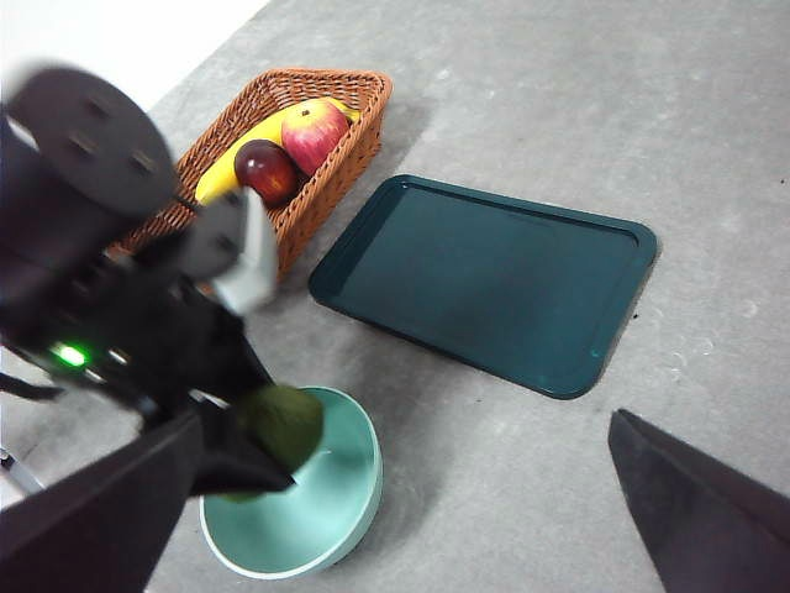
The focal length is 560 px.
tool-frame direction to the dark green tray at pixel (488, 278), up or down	Down.
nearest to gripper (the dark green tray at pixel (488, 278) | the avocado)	The avocado.
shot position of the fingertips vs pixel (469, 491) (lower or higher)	Higher.
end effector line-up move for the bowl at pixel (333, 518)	0.048 m to the left, then 0.200 m down.
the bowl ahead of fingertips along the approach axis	0.188 m.
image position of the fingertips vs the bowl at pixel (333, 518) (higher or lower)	Higher.
